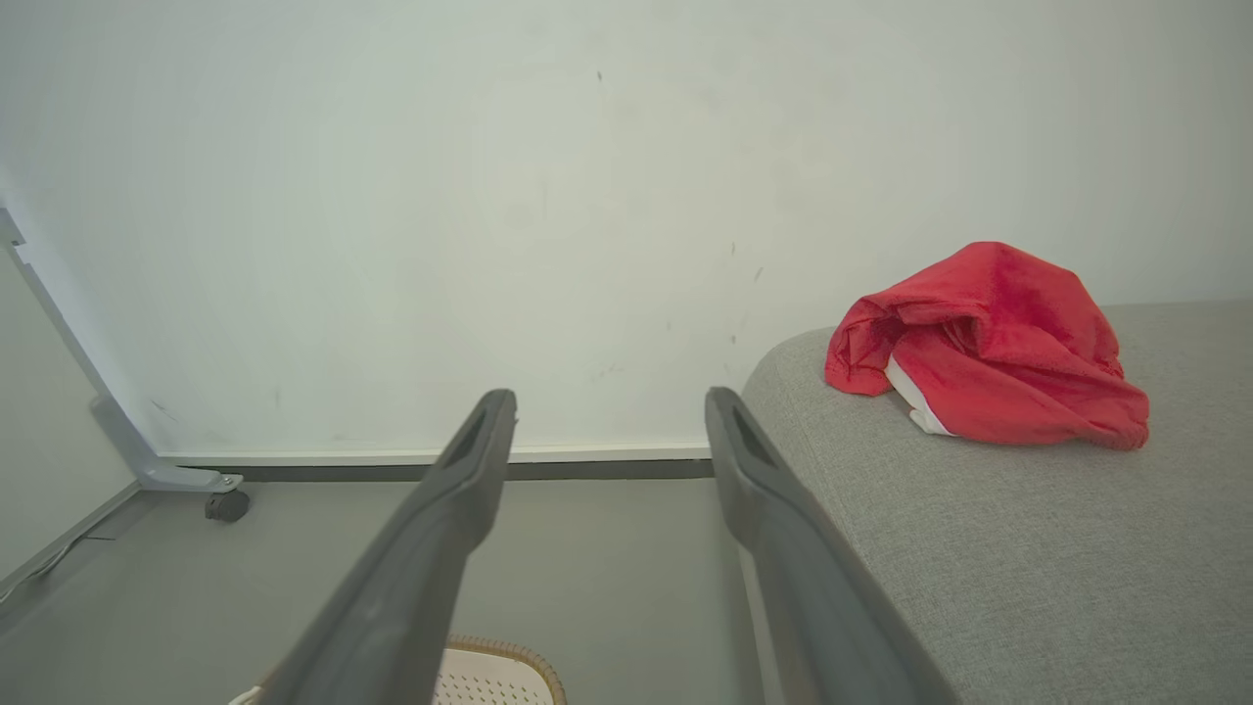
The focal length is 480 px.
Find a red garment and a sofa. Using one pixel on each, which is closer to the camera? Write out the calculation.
Red garment: at (984, 349), depth: about 30.9 cm
Sofa: at (1027, 548), depth: about 24.3 cm
Depths: 24.3 < 30.9
Closer to the camera: sofa
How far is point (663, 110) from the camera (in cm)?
54.9
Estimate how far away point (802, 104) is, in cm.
53.2
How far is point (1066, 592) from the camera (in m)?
0.22
